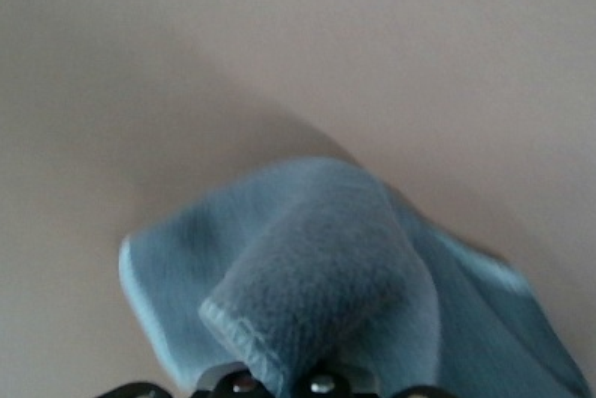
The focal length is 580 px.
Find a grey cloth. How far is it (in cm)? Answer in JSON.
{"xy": [300, 266], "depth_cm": 13.4}
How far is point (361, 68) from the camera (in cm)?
20.7
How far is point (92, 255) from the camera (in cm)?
23.5
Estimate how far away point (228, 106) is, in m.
0.216
